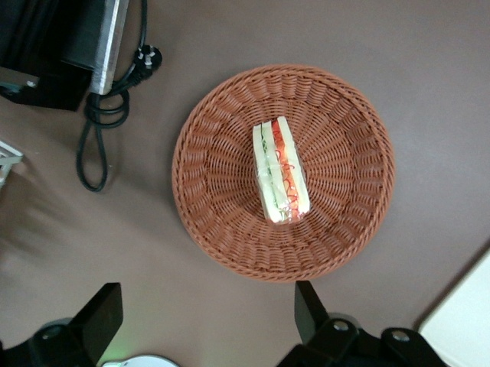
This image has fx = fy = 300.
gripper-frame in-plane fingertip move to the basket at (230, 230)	left 1.1 cm and down 6.1 cm
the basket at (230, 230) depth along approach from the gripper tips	28.4 cm
